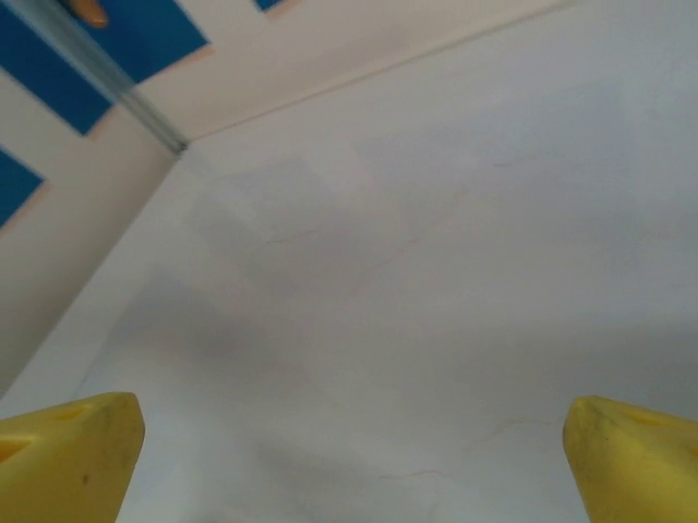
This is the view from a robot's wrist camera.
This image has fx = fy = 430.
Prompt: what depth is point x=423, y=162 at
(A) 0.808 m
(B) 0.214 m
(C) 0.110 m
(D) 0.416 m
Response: (D)

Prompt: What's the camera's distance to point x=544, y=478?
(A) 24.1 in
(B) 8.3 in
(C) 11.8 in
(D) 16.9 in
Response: (B)

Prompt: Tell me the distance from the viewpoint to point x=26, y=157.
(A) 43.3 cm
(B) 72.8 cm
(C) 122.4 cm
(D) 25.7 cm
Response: (B)

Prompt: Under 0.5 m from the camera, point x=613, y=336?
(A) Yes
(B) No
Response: (A)

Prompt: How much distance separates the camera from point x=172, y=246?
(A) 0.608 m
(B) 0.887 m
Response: (A)

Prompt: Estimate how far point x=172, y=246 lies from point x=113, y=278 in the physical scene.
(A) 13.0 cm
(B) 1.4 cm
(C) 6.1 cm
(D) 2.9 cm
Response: (A)

